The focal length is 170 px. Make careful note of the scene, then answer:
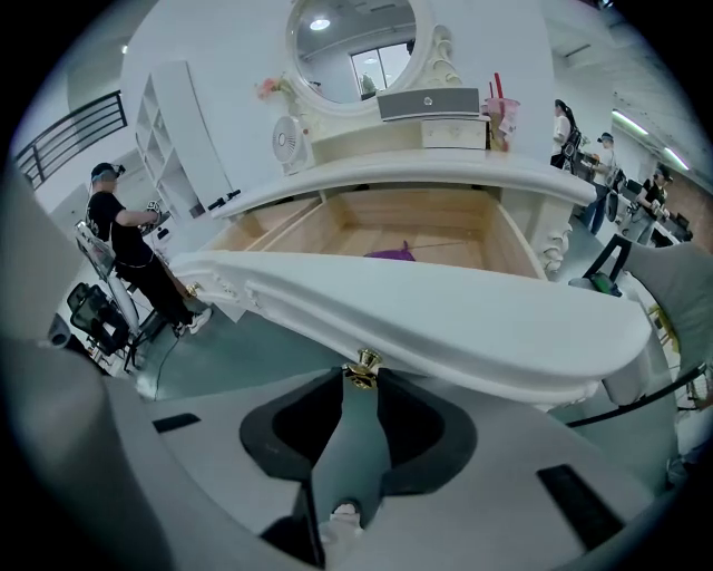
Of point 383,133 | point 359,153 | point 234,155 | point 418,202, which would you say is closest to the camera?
point 418,202

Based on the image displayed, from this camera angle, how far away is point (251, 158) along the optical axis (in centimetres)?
71.1

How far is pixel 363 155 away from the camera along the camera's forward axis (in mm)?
465

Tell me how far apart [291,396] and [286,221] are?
303 mm

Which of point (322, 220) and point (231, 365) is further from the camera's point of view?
point (231, 365)

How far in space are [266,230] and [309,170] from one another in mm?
245

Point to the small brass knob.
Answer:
(362, 366)

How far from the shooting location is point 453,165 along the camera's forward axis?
6.54 inches

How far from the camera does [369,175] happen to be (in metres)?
0.23

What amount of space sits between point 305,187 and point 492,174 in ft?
1.01

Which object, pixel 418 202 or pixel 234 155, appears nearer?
pixel 418 202

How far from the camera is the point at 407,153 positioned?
1.086 feet

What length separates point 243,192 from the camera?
2.956 ft

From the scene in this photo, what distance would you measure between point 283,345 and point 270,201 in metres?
0.82

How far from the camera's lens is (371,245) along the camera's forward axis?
0.31 metres

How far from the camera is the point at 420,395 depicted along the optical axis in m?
0.07

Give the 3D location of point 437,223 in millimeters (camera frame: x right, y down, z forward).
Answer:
(155, -124, 304)

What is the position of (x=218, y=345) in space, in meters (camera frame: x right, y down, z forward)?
(-1.045, 0.440, 1.004)
